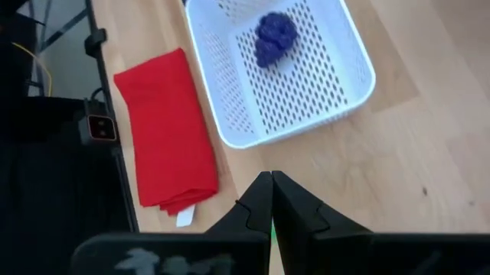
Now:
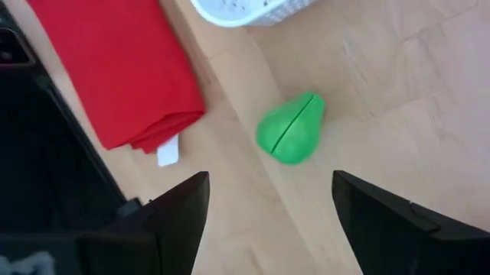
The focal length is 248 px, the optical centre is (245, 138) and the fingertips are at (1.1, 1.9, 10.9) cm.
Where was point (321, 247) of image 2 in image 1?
out of view
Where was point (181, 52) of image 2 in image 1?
[210, 149]
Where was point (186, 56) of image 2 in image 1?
[212, 151]
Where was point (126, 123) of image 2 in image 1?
[162, 189]
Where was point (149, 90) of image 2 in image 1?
[183, 170]
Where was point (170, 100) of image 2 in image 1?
[195, 179]
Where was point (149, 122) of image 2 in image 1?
[178, 192]
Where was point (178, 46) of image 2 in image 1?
[209, 145]
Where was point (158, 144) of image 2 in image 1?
[179, 210]
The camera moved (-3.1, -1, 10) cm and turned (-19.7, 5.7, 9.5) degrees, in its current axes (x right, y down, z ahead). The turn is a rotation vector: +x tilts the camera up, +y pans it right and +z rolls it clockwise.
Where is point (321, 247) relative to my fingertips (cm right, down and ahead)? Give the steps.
In image 1: out of view, so can't triangulate
Depth by eye ≈ 25.5 cm
Right of the camera ≈ 7.9 cm
Down from the camera ≈ 11.4 cm
Offset = (right, down, depth) - fingertips = (7.9, 11.4, 25.5) - (1.1, 1.9, 10.9) = (6.8, 9.5, 14.6) cm
Is that point where the fingertips would close? no
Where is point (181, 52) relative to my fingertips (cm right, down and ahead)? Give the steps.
In image 1: (210, 149)
Lens distortion: small, but the parallax is too slight for a reliable depth
Depth by eye ≈ 22.2 cm
Right of the camera = (x - centre x) × depth / focal length = (181 - 245) × 22.2 / 248 = -5.7 cm
Down from the camera = (y - centre y) × depth / focal length = (52 - 138) × 22.2 / 248 = -7.7 cm
Offset = (right, down, depth) - fingertips = (-5.7, -7.7, 22.2) - (1.1, 1.9, 10.9) = (-6.8, -9.6, 11.3) cm
Is that point where the fingertips would close? no
